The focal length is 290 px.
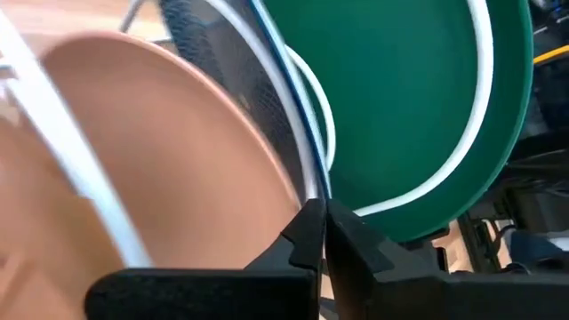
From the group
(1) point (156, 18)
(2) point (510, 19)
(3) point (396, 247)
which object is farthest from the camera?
(1) point (156, 18)

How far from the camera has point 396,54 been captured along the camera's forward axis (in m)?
0.176

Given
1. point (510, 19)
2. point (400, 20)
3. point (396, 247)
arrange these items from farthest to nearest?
point (400, 20)
point (510, 19)
point (396, 247)

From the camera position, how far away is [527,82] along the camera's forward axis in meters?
0.140

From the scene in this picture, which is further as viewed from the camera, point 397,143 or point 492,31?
point 397,143

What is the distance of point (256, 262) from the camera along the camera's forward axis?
0.201ft

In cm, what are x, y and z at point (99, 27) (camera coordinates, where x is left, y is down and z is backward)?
(17.3, -12.6, -26.3)

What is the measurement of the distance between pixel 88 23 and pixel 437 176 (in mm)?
314

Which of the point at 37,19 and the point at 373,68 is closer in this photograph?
the point at 373,68

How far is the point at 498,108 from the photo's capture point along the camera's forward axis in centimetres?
15.3

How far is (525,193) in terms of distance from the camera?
47.3 cm

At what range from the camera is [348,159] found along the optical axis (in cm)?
21.9

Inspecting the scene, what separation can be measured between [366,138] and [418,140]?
0.114ft

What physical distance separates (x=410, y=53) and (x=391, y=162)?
0.071m

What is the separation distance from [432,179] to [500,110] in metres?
0.052

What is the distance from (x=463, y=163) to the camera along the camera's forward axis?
17.4 cm

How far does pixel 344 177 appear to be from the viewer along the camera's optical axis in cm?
22.4

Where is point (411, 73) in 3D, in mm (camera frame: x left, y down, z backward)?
(-76, -55, -175)

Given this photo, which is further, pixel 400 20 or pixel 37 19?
pixel 37 19

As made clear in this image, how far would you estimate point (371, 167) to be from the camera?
21.0 centimetres

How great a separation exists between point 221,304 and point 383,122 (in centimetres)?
18.2

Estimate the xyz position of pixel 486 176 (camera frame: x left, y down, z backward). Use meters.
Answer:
(-0.116, 0.007, -0.166)

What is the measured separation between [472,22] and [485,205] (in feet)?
1.604
